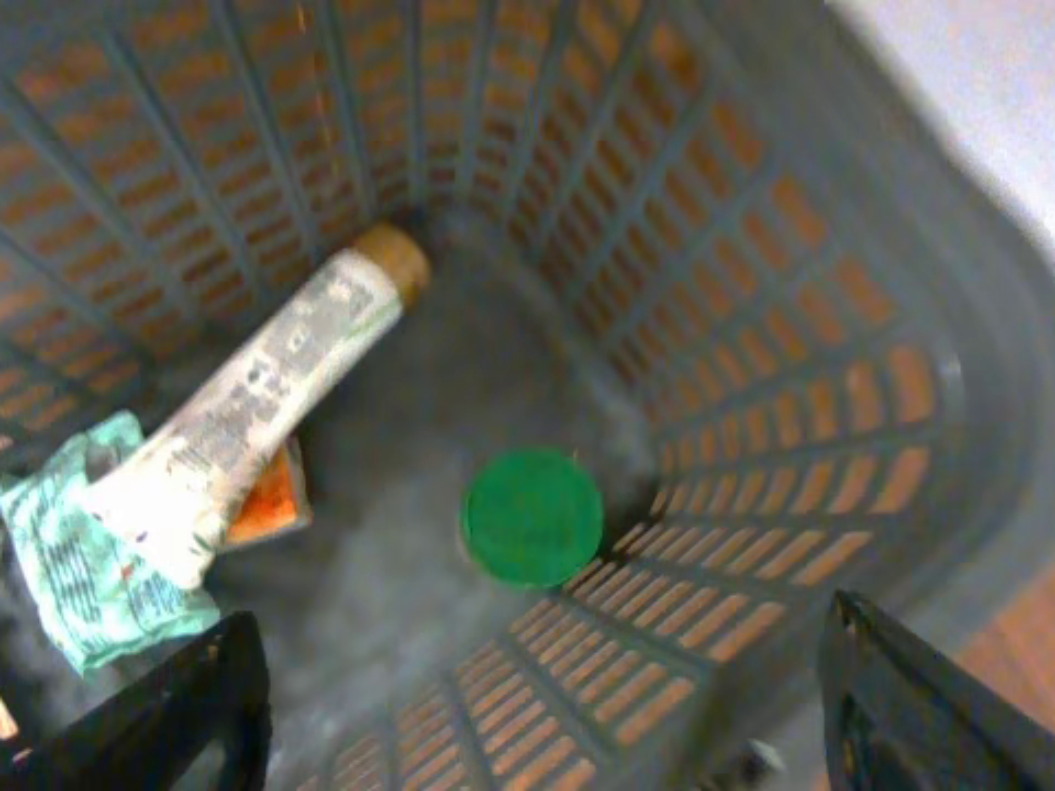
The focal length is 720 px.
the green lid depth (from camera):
13 inches
